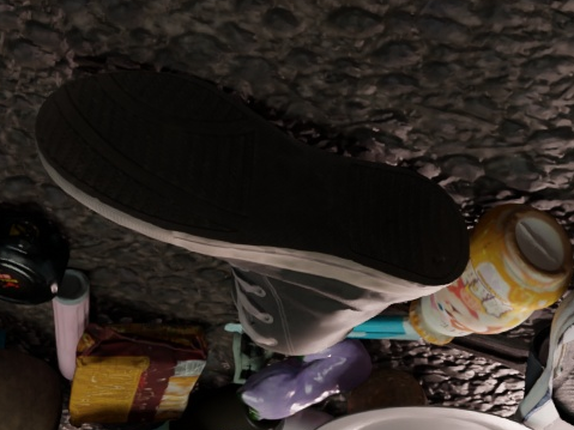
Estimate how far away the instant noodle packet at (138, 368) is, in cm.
83.6
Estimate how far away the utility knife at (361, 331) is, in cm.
74.6
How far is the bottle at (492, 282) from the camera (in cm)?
63.7
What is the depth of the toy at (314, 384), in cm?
79.3
